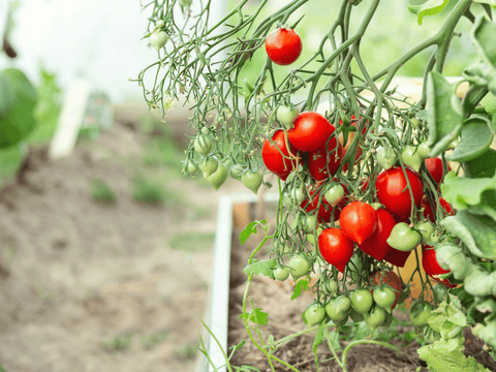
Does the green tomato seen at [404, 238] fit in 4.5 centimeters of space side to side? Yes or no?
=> Yes
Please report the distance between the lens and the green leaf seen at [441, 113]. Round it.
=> 45 centimeters
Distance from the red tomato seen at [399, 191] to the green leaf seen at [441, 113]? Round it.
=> 12 centimeters
